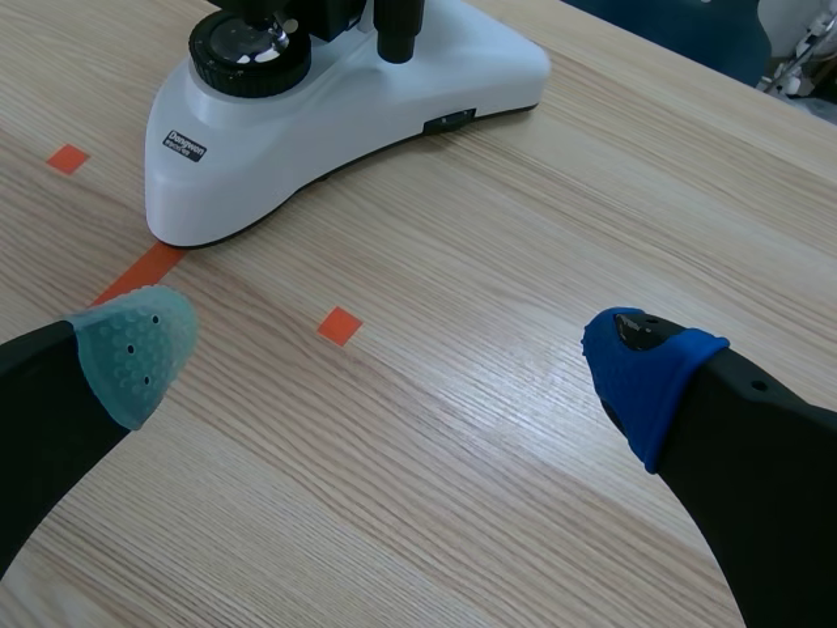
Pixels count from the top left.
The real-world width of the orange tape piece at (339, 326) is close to 1.9cm.
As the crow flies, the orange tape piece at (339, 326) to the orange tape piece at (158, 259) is 11.6cm.
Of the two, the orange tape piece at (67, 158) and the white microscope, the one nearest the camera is the white microscope.
